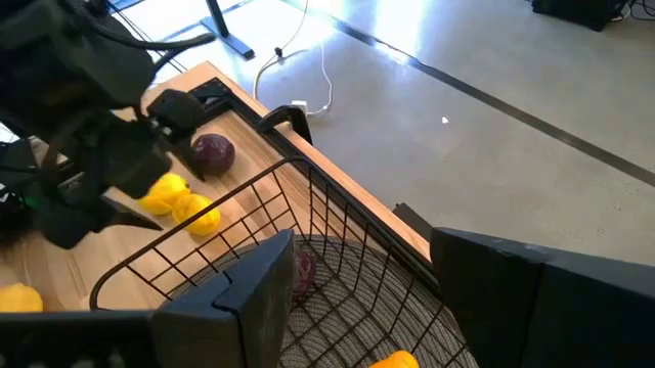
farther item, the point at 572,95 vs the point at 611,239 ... The point at 572,95.
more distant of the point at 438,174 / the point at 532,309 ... The point at 438,174.
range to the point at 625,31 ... 2.07 m.
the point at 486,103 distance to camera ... 1.81 m.
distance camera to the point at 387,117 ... 1.83 m.
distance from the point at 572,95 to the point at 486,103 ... 0.46 m.
